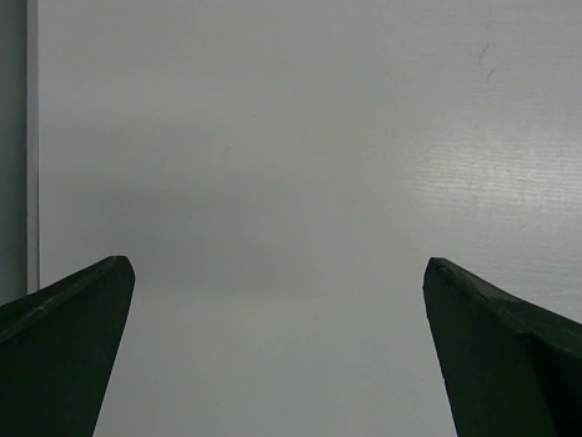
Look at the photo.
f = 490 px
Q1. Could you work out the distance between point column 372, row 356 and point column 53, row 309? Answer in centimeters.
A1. 31.7 centimeters

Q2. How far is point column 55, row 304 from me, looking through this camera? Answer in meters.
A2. 0.105 meters

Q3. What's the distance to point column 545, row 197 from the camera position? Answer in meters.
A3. 0.360 meters

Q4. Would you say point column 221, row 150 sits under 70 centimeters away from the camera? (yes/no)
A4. yes

